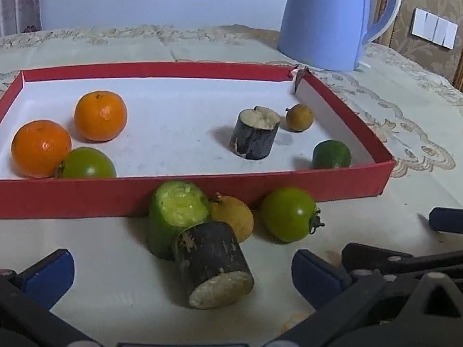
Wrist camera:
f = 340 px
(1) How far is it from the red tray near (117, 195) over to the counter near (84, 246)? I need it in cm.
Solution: 4 centimeters
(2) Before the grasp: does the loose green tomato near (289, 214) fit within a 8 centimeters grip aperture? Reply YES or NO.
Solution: YES
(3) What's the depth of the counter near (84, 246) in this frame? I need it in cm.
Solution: 19 centimeters
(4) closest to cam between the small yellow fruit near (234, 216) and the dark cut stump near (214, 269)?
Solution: The dark cut stump
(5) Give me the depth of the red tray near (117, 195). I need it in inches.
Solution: 8 inches
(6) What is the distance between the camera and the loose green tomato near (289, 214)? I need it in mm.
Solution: 190 millimeters
